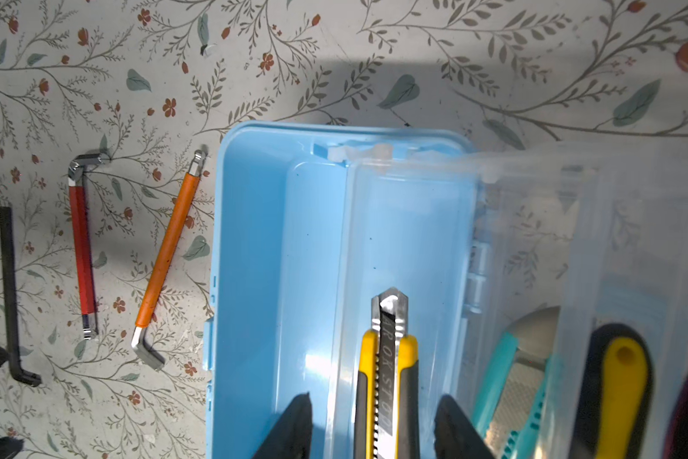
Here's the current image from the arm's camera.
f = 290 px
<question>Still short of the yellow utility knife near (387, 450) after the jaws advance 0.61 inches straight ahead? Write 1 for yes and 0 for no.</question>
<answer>1</answer>
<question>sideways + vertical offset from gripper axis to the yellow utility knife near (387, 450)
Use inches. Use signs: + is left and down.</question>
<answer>[-0.3, 2.6]</answer>
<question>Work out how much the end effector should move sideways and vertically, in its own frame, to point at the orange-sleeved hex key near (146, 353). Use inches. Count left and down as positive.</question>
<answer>[9.1, 5.7]</answer>
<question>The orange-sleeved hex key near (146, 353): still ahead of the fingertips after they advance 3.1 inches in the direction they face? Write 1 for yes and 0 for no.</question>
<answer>1</answer>
